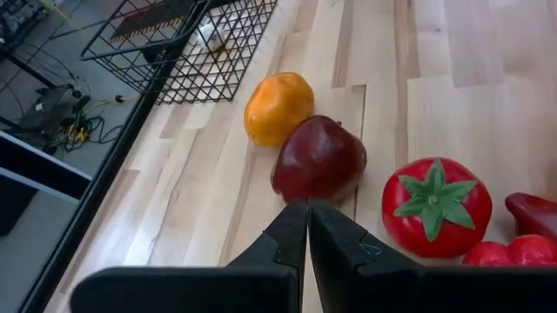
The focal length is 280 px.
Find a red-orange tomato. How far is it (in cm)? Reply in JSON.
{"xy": [451, 238], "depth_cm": 16.9}
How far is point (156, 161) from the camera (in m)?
0.404
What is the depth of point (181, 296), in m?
0.036
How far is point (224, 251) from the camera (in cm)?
28.7
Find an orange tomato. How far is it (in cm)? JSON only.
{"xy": [279, 107], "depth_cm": 28.6}
